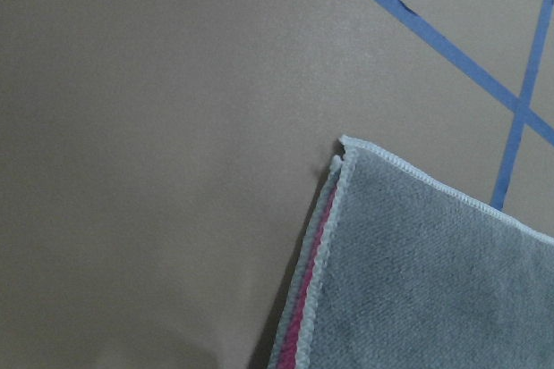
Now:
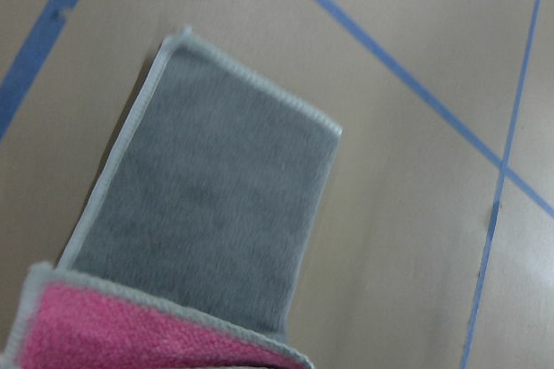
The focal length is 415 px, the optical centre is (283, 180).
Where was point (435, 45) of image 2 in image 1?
out of view
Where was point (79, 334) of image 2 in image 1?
out of view
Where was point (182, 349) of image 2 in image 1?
out of view
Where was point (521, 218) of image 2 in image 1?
out of view
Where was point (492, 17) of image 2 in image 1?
out of view
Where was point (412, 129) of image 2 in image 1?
out of view
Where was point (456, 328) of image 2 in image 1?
out of view
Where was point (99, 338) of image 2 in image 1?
out of view
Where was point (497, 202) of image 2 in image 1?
out of view
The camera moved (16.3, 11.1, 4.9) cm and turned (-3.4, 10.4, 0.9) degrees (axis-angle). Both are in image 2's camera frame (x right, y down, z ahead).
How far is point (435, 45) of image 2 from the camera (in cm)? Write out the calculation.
In image 1: out of view, so can't triangulate
Depth ≈ 35.9 cm
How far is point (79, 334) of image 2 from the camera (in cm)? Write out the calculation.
In image 1: out of view, so can't triangulate
Depth ≈ 17.4 cm
